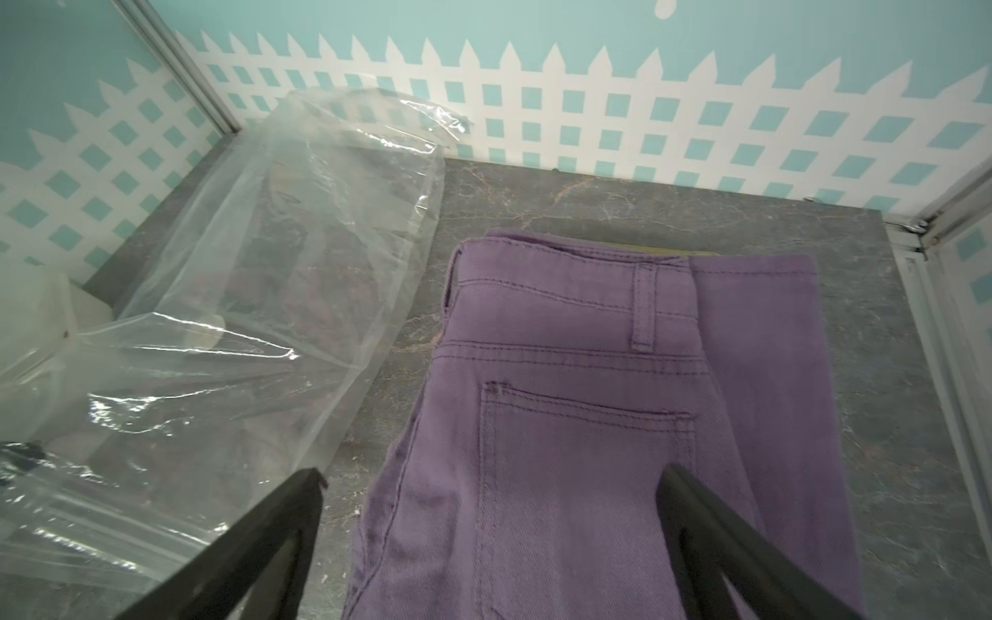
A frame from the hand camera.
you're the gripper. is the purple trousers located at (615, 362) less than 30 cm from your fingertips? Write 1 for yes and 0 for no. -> 1
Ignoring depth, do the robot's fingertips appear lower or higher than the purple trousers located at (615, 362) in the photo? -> lower
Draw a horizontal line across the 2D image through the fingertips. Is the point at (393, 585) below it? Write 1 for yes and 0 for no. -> 1
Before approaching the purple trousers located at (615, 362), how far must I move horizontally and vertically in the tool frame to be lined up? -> 7.9 cm to the right, then 4.4 cm down
